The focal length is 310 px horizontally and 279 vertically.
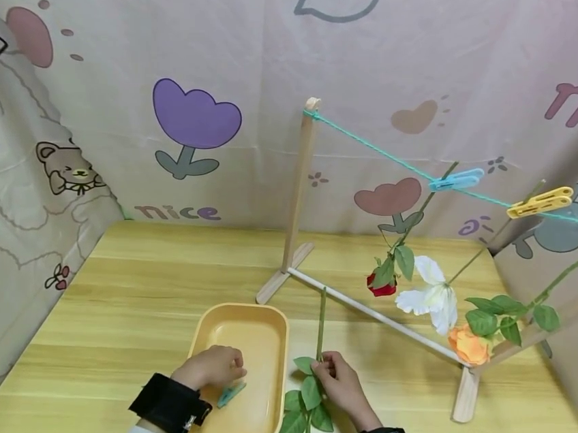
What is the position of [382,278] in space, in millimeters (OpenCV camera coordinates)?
(147, 108, 486)

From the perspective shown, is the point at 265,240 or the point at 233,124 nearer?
the point at 233,124

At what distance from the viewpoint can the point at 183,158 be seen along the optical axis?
2.004 ft

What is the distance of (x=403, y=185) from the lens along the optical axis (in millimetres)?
667

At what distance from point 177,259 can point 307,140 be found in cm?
48.7

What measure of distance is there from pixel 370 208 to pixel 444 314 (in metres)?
0.330

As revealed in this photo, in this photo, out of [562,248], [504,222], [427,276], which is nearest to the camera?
[427,276]

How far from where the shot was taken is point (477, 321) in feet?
1.521

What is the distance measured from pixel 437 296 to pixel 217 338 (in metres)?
0.401

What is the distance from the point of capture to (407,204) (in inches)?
28.19

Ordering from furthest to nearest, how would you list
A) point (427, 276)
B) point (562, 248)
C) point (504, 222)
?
1. point (504, 222)
2. point (562, 248)
3. point (427, 276)

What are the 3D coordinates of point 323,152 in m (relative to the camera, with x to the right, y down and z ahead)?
(0.065, -0.133, 0.587)

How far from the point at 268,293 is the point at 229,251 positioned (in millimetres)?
172

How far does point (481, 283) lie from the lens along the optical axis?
731mm

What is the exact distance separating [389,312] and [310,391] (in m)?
0.241

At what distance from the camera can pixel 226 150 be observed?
0.592 metres

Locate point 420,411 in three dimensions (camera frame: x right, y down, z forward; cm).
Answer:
(22.4, 36.9, 51.8)

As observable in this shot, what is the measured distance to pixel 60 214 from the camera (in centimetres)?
64.3

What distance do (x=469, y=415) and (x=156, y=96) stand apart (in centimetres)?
78.6

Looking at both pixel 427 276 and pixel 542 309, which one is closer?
pixel 542 309

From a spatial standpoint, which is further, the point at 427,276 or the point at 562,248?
the point at 562,248

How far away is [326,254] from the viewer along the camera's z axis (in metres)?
0.830

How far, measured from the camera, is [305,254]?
770mm
